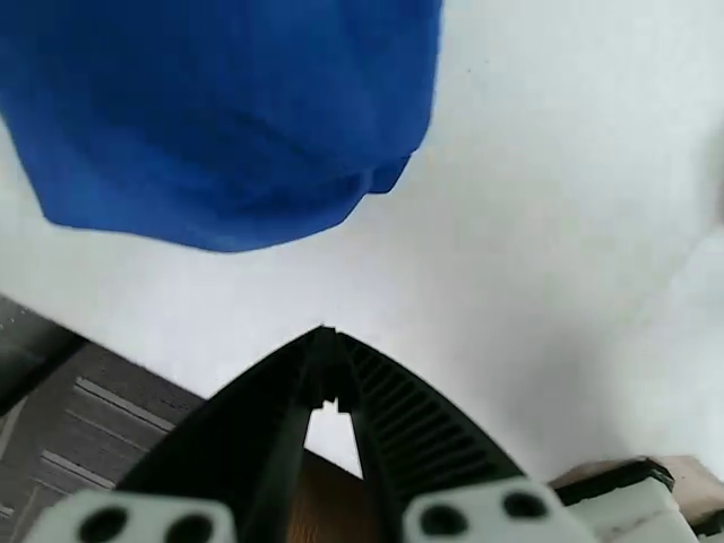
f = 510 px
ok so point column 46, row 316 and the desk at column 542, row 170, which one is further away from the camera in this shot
Point column 46, row 316.
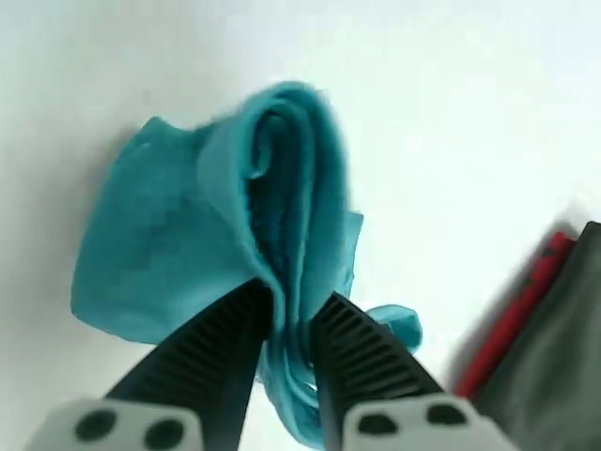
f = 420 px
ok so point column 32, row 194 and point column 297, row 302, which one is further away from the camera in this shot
Point column 32, row 194.
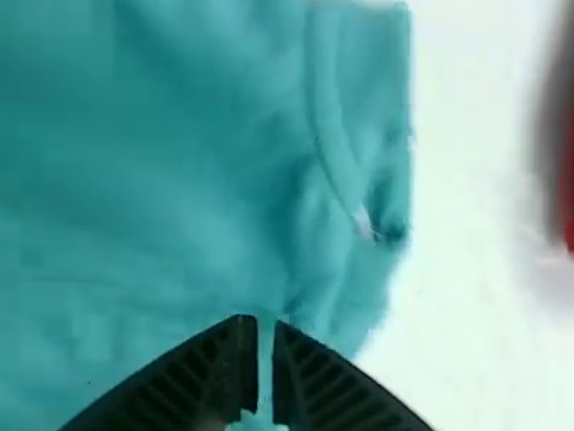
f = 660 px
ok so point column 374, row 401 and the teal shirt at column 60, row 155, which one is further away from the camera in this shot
The teal shirt at column 60, row 155.
